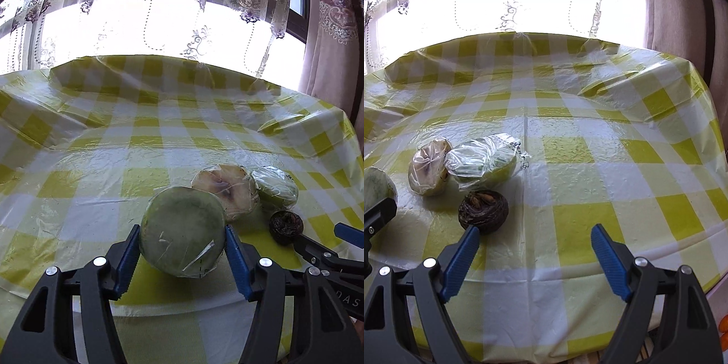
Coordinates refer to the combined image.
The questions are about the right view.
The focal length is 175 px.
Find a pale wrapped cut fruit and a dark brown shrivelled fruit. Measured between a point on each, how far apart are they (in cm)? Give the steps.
Pale wrapped cut fruit: pixel (429, 172), depth: about 14.4 cm
Dark brown shrivelled fruit: pixel (484, 208), depth: about 12.4 cm
Difference in the image plane: about 7.0 cm
Depth difference = 14.4 - 12.4 = 2.0 cm
Straight-line distance = sqrt(difference in the image plane^2 + depth difference^2) = sqrt(7.0^2 + 2.0^2) = 7.3 cm
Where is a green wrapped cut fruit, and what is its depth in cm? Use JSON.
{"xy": [486, 162], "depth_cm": 13.2}
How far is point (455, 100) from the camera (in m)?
0.360
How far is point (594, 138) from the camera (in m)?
0.230
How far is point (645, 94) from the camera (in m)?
0.268
